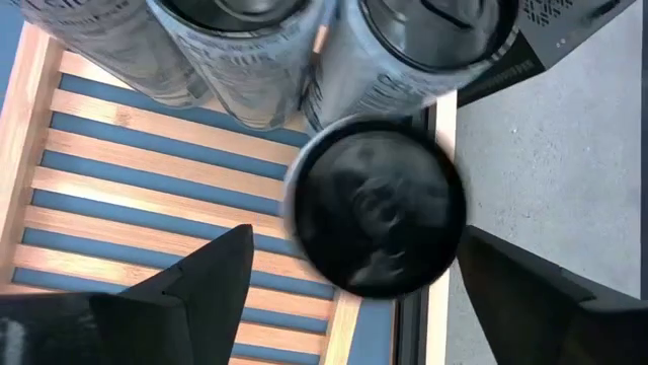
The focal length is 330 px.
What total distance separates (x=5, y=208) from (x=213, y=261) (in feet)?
0.711

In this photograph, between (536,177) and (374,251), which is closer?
(374,251)

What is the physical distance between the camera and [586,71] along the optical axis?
1226 mm

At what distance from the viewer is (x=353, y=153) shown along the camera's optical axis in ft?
0.309

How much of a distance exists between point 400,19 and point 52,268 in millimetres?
258

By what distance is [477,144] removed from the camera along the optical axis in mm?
1157

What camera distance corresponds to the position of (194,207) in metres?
0.232

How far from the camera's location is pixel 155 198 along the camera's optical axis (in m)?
0.228

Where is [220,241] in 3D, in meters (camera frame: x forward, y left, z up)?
(0.089, 0.028, -0.015)

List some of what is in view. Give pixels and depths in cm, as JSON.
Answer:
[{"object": "blurred dark-topped can", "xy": [375, 207], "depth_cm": 9.5}]

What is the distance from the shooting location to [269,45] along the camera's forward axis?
92mm

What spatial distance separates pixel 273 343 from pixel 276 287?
1.61 inches

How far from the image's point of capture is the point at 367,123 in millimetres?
95

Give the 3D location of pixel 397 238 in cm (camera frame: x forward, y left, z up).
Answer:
(9.5, -2.1, -1.6)

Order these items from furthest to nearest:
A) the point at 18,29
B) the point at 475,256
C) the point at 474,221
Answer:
the point at 474,221 > the point at 18,29 > the point at 475,256

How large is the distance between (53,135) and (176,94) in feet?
0.327

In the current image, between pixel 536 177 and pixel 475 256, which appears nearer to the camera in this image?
pixel 475 256

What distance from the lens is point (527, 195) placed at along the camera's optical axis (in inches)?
46.54
